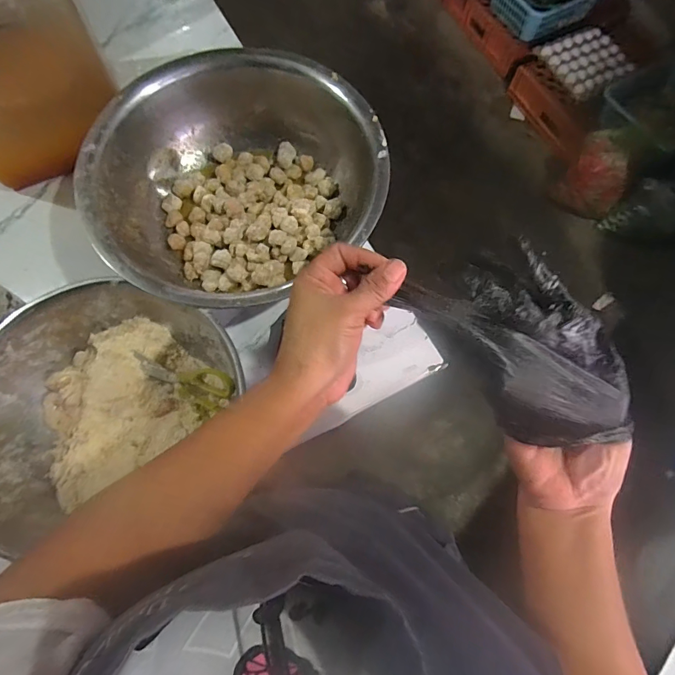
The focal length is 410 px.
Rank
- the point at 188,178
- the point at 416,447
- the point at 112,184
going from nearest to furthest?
the point at 112,184 < the point at 188,178 < the point at 416,447

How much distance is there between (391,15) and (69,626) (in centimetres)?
235.9

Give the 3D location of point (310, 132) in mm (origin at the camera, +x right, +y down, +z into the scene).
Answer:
(-44, -337, 665)

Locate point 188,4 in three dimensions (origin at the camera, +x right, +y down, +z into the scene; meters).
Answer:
(-0.315, -0.703, 0.854)

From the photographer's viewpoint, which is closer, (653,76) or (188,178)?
(188,178)

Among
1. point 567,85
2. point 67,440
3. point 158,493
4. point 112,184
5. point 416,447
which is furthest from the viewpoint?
point 567,85

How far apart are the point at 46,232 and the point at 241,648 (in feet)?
2.392

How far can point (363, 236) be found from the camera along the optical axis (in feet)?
1.691

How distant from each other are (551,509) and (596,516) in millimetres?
31

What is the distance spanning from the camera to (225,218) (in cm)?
63.5

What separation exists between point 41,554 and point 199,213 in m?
0.524

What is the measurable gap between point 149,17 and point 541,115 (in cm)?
140.1

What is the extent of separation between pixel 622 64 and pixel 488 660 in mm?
1942

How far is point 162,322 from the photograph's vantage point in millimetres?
552

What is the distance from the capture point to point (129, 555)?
0.235 m

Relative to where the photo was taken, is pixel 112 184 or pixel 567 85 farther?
pixel 567 85

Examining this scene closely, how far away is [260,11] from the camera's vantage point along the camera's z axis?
170.7 centimetres

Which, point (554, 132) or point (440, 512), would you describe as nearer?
point (440, 512)

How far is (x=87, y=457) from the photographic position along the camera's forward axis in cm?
50.0

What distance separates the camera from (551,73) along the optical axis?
150.1 centimetres

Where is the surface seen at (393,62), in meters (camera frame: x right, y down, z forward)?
(0.251, -1.242, 1.831)

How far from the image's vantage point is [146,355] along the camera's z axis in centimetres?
54.5

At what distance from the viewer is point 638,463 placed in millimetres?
1372
